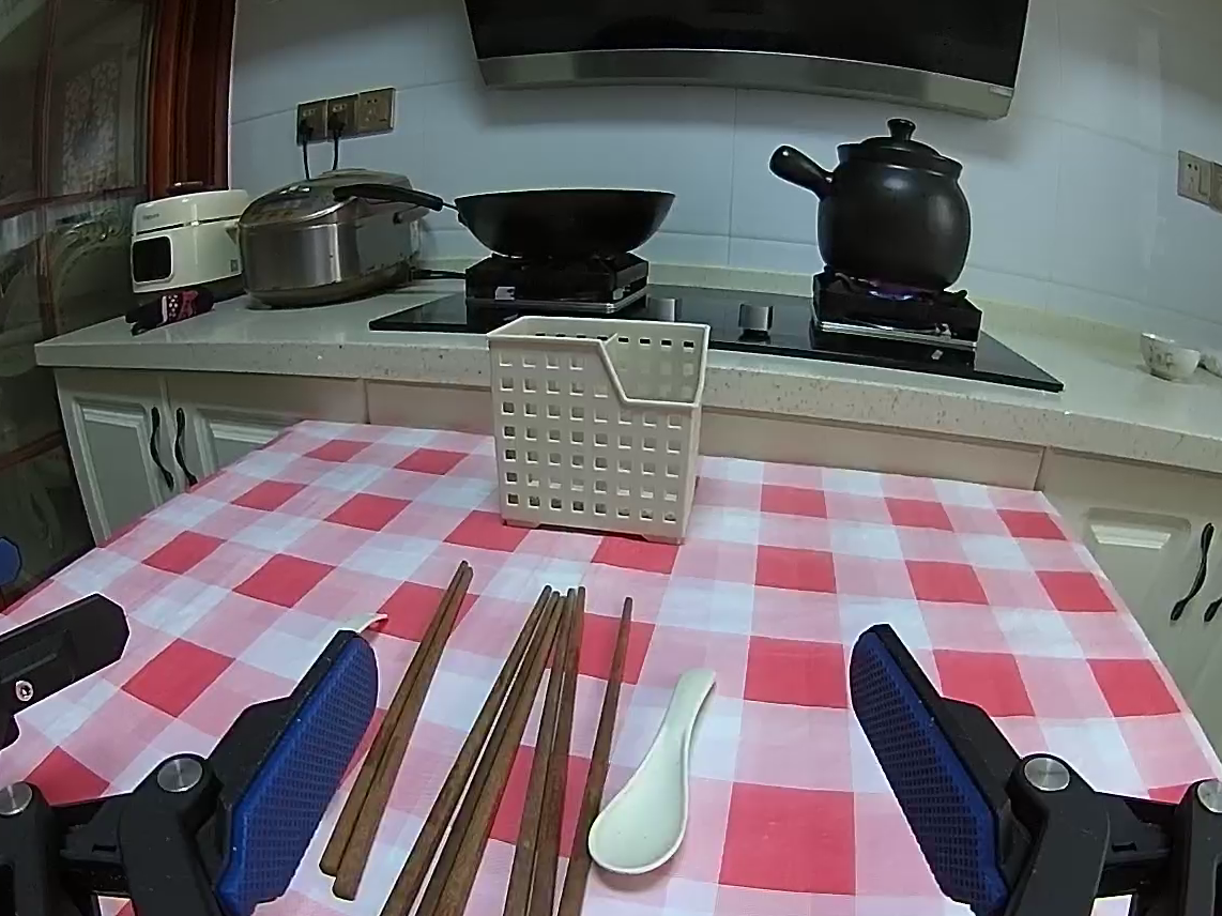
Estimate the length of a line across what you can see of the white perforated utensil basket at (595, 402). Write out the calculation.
True span ≈ 14.4 cm
Edges: (494, 418), (698, 433)
Span in pixels = √((698 - 494)² + (433 - 418)²) = 205 px
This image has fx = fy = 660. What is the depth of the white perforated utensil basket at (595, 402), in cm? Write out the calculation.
Depth = focal length × true span / span in pixels = 660 × 14.4 / 205 = 46.4 cm
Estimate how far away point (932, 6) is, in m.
0.724
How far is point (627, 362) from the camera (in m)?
0.507
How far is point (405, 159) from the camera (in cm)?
117.5
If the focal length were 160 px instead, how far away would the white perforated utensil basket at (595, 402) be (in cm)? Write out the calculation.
Depth = focal length × true span / span in pixels = 160 × 14.4 / 205 = 11.2 cm
